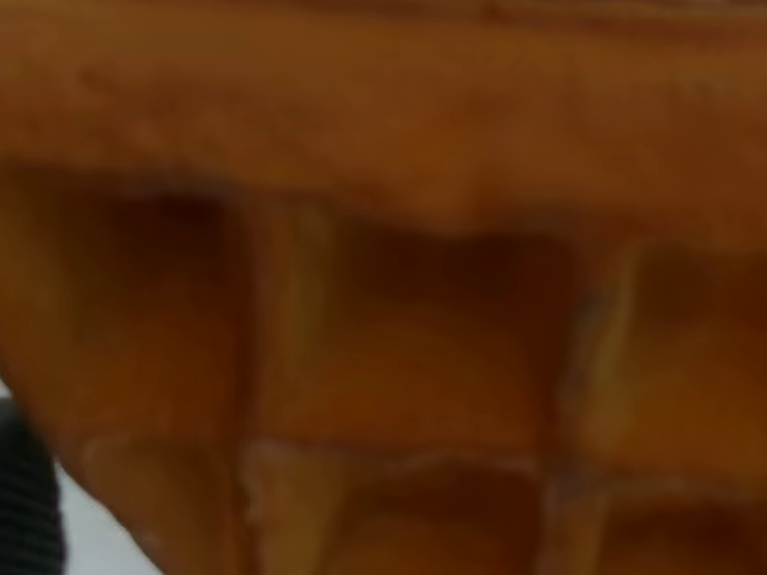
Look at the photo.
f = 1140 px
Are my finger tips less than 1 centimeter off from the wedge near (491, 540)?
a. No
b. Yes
a
